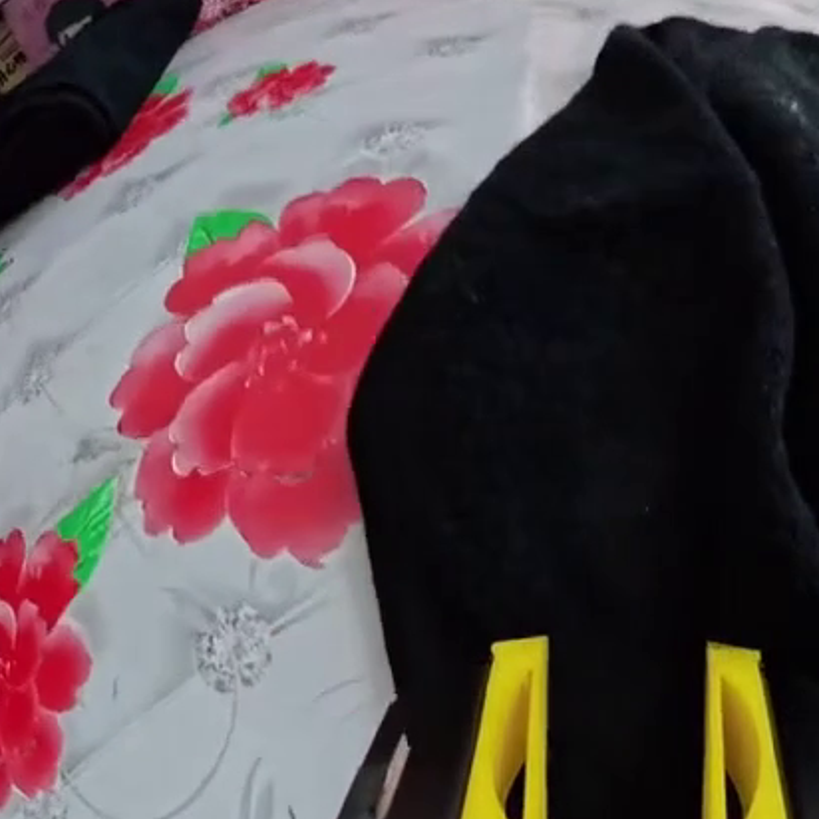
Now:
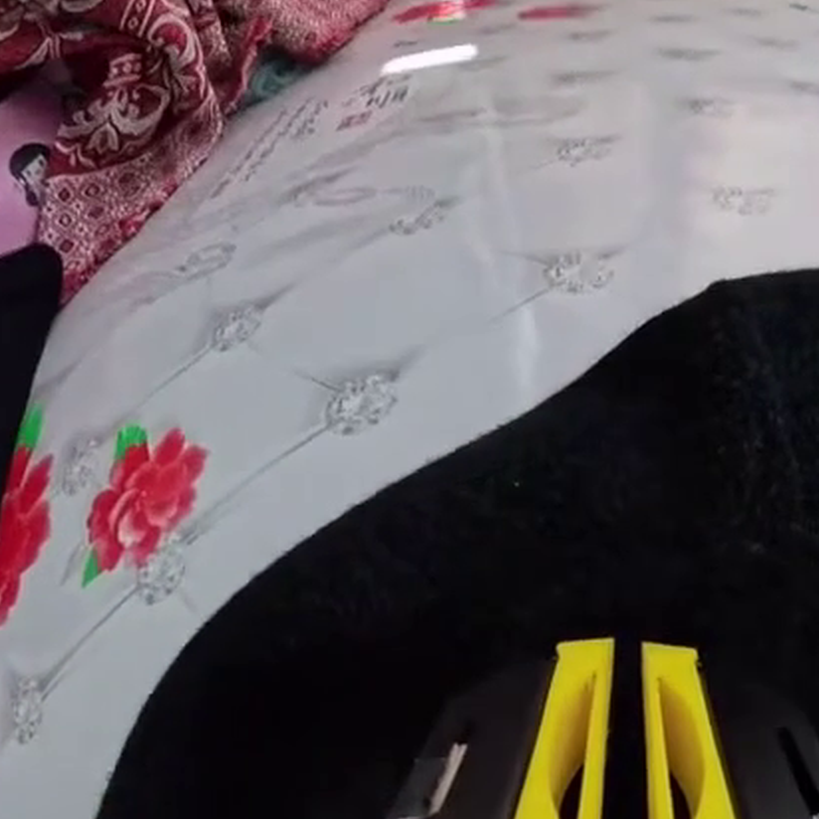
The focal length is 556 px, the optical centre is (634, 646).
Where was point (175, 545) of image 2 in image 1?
[304, 99]
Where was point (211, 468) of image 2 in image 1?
[339, 71]
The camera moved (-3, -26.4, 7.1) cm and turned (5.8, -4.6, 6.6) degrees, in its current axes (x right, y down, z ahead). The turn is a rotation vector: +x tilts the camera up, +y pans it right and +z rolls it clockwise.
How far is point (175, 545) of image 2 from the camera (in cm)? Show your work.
Same point in image 1: (304, 99)
Lens distortion: too large to triangulate
Estimated depth: about 19.9 cm
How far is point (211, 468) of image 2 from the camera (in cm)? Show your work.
Same point in image 1: (339, 71)
Lens distortion: too large to triangulate
Estimated depth: about 20.9 cm
